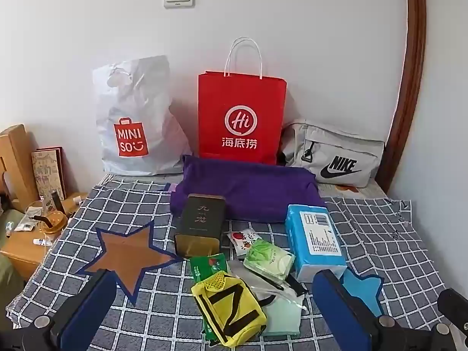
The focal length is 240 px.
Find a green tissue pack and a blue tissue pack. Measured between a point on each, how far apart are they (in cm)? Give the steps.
Green tissue pack: at (269, 257), depth ≈ 37.7 cm
Blue tissue pack: at (315, 236), depth ≈ 39.8 cm
Difference in the image plane ≈ 9.7 cm
Depth difference = 39.8 - 37.7 = 2.1 cm
Straight-line distance = √(difference in the image plane² + depth difference²) = √(9.7² + 2.1²) = 9.9 cm
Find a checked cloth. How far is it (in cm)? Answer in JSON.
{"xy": [363, 243], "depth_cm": 45.3}
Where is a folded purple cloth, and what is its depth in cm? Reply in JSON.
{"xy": [245, 187], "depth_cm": 61.4}
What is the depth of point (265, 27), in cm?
53.3
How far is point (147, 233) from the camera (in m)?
0.464
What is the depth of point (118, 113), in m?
0.503
